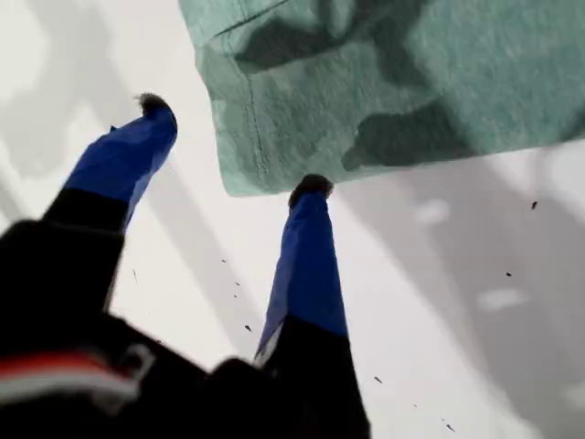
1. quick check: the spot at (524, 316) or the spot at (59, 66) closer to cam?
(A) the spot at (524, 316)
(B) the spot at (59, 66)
(A)
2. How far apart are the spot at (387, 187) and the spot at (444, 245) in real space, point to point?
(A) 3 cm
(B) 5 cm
(A)
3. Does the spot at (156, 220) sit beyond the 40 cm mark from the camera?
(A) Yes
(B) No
(B)
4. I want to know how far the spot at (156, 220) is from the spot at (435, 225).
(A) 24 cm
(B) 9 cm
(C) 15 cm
(C)
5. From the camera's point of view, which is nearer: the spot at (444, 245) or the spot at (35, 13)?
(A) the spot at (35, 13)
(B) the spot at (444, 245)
(B)
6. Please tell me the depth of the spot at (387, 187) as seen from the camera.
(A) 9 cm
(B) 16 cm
(B)
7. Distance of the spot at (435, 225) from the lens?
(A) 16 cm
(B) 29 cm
(A)
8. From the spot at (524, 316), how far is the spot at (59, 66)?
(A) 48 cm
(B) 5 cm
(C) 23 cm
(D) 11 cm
(C)
